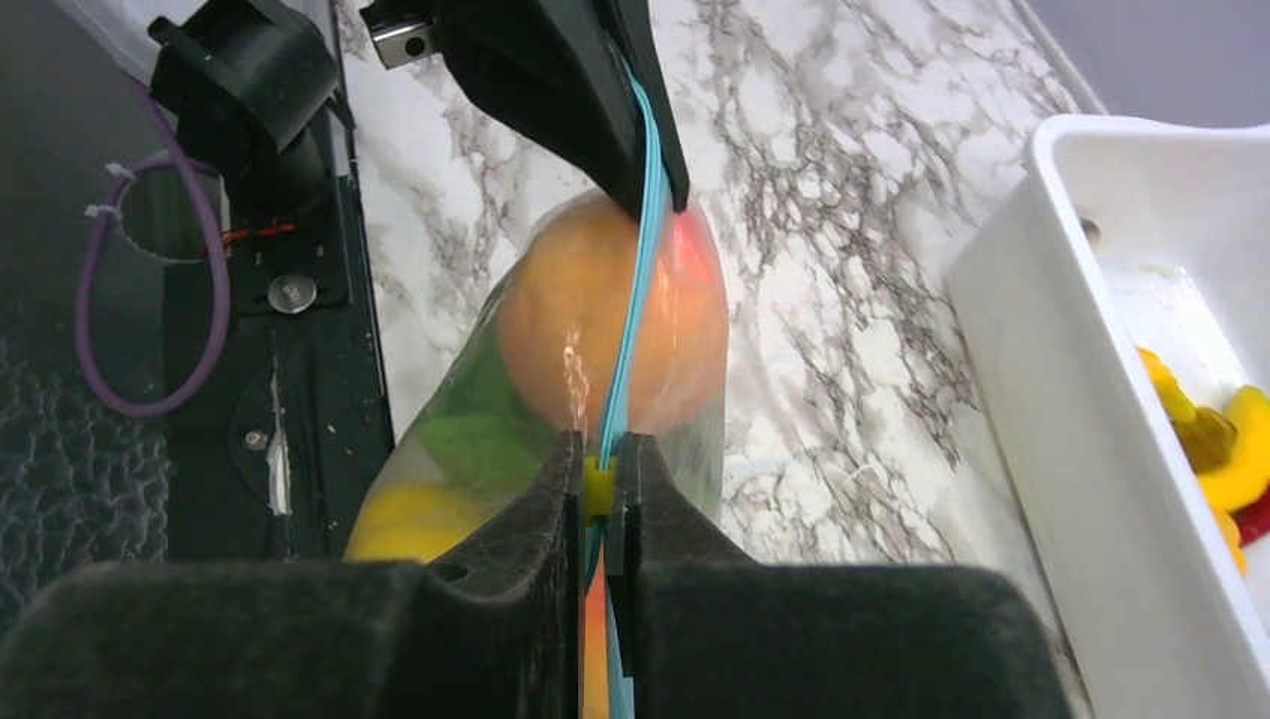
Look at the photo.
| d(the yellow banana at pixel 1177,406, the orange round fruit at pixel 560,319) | 508 mm. |
